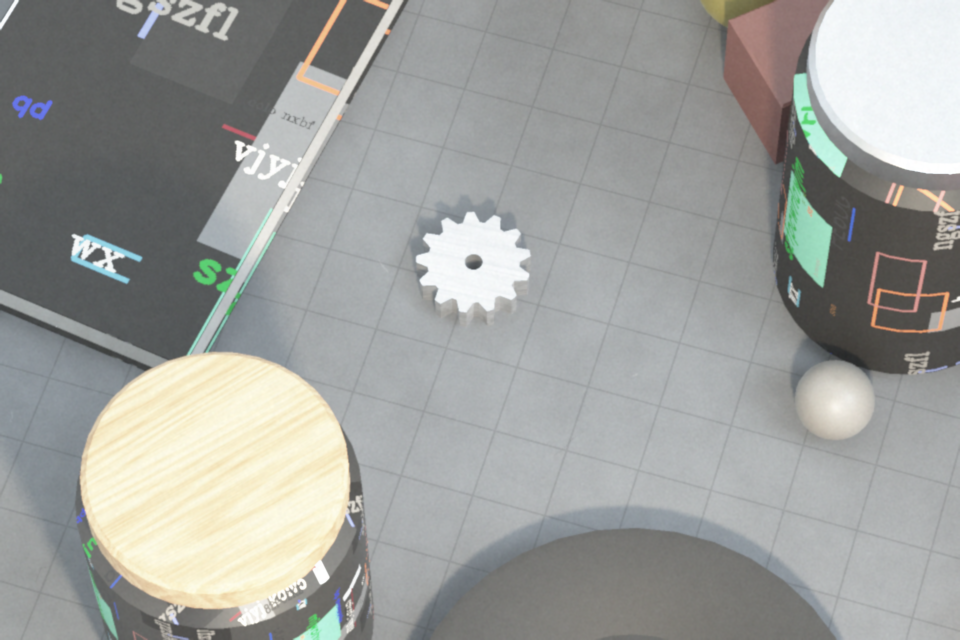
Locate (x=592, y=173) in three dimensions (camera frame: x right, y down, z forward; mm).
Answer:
(40, -52, 1283)

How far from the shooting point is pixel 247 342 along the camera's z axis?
4.110 feet

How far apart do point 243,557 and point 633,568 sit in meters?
0.169

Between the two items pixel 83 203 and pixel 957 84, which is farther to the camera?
pixel 83 203

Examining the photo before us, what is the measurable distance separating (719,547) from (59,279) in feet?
0.814

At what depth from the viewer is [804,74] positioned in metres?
1.158

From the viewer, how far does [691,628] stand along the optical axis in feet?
3.912

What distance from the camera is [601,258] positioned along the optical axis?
49.87 inches

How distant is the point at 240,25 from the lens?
129.3cm

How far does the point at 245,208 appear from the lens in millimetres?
1257

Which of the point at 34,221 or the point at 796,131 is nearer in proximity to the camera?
the point at 796,131

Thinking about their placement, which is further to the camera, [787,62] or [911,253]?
[787,62]

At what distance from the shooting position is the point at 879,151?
3.691 ft

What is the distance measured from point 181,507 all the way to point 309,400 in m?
0.053

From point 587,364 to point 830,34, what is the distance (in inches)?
6.51

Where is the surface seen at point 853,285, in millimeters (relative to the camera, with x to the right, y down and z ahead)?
(124, -11, 1193)

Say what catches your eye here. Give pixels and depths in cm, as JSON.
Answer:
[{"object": "gear", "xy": [467, 284], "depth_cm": 125.0}]

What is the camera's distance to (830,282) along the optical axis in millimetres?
1201
